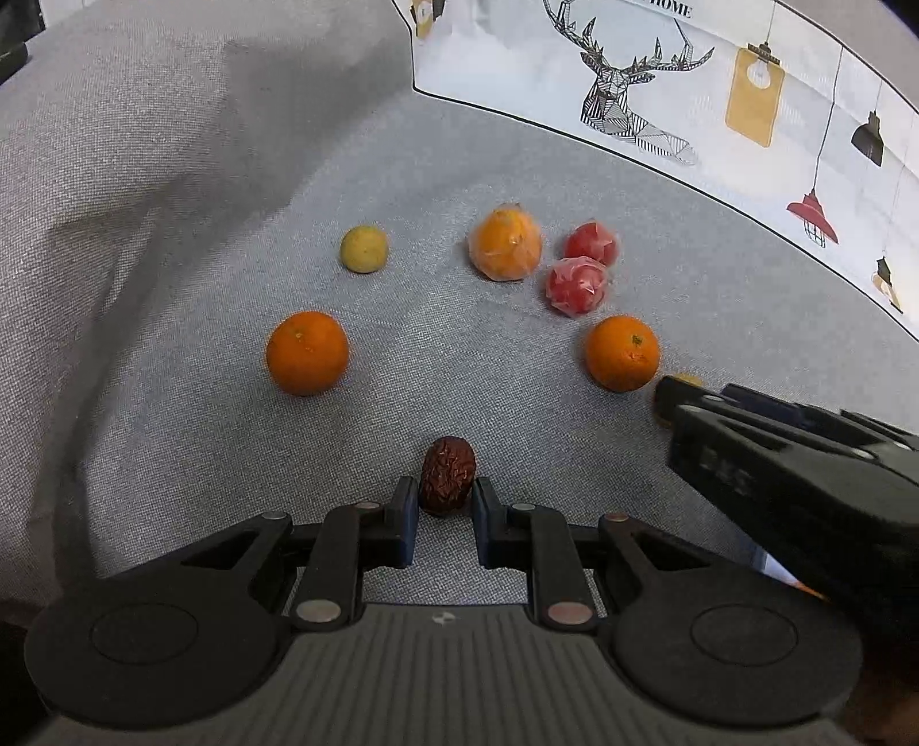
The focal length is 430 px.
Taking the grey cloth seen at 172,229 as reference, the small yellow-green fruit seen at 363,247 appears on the right side in the photo.
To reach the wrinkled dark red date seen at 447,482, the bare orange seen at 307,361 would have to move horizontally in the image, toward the right.
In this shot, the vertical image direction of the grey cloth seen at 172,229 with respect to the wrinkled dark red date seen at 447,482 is up.
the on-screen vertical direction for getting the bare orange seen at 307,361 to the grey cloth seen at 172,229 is up
